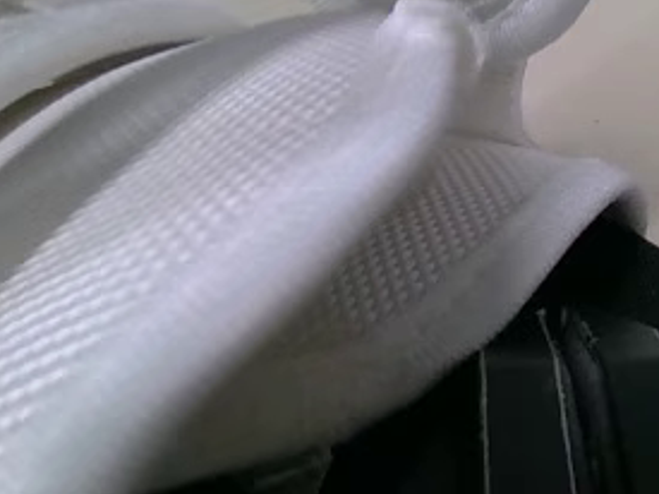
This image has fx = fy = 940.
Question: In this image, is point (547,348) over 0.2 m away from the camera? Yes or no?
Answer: no

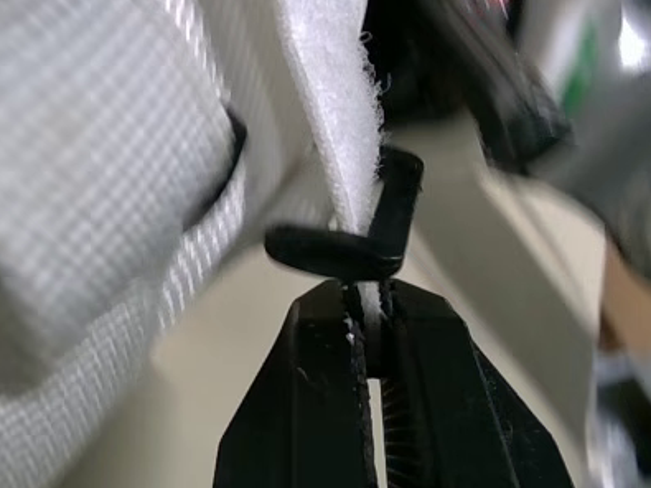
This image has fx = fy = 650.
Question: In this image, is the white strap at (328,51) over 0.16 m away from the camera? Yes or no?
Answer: no

